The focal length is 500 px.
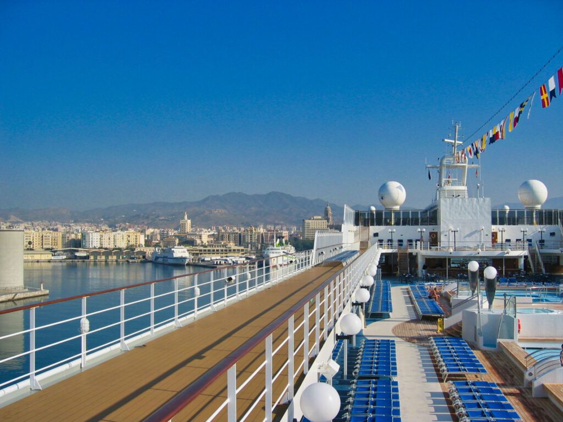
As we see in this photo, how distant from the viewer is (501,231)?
3428cm

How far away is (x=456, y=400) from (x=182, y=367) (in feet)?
19.4

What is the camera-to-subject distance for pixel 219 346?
17.2 feet

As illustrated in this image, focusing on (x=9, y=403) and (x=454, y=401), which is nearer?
(x=9, y=403)

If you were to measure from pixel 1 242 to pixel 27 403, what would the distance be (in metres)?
49.3

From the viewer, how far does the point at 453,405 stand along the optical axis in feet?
28.2

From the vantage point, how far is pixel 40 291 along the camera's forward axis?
4194 centimetres

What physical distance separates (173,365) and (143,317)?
2432cm

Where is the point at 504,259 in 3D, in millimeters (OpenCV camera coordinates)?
(14915, 3255, 33281)

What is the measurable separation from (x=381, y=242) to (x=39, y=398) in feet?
109

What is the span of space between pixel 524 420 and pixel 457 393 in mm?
1096

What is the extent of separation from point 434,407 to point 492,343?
541 centimetres

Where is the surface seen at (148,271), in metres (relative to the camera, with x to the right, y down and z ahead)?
(-19.08, 8.73, 71.50)

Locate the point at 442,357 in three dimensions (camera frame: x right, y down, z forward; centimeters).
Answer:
(367, 335, 1132)

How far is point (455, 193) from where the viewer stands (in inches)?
1462

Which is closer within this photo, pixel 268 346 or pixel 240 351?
pixel 240 351

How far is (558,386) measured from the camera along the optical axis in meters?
9.41

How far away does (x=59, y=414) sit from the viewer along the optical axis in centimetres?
345

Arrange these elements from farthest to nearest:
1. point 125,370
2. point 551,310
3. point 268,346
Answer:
point 551,310 → point 125,370 → point 268,346

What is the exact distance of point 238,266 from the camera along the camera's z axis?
35.8ft

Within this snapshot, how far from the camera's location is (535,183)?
37.3 metres

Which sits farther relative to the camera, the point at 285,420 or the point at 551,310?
the point at 551,310

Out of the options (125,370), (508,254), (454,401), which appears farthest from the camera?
(508,254)
